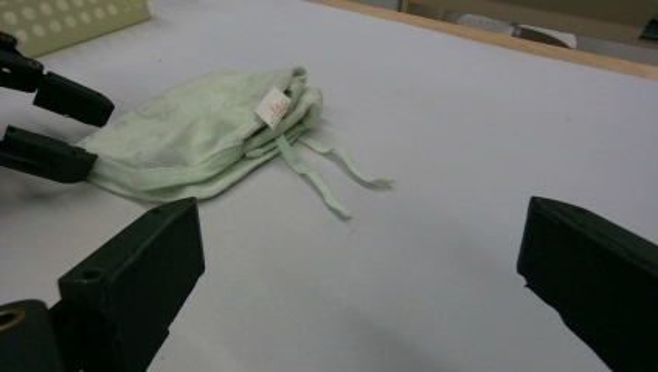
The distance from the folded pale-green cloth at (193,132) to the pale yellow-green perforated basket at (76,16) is 25.1 cm.
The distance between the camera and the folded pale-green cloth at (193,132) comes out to 21.3 cm.
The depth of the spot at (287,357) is 13.4 cm.
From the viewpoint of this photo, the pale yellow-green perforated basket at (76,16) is 33.9 cm away.
